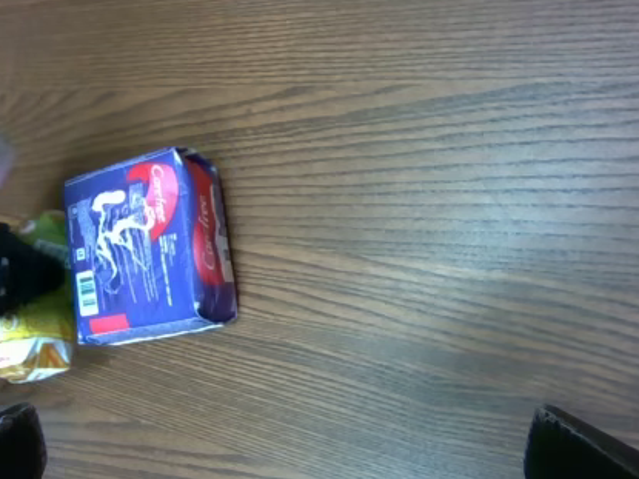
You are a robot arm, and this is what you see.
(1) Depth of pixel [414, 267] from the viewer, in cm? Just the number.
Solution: 34.1
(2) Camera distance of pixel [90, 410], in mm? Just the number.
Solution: 429
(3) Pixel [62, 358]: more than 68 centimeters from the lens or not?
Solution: No
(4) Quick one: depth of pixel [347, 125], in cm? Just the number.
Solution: 36.2
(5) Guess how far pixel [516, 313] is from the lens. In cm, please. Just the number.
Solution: 31.9
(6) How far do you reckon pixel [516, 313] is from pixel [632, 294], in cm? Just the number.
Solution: 6.2
